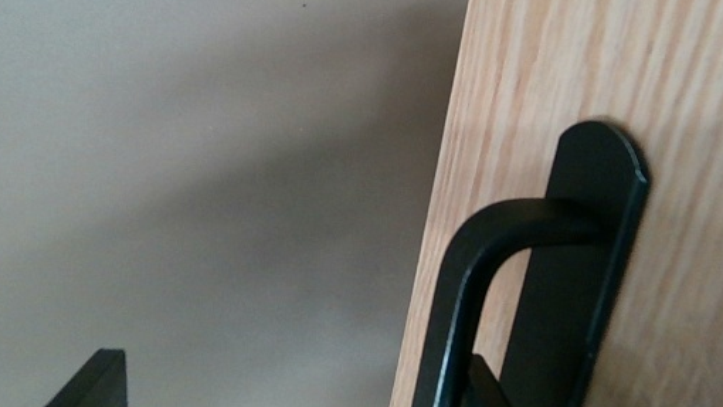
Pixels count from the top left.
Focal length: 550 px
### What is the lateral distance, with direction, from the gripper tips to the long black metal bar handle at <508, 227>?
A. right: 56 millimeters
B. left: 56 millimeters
A

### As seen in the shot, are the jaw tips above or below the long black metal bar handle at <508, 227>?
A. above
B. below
B

